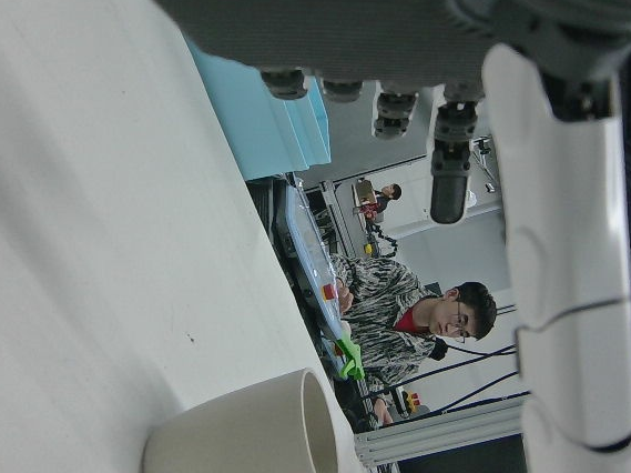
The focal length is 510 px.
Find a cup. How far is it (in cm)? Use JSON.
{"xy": [271, 425], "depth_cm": 28.4}
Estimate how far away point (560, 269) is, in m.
0.08
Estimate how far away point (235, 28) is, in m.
0.08
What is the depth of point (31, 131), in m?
0.29
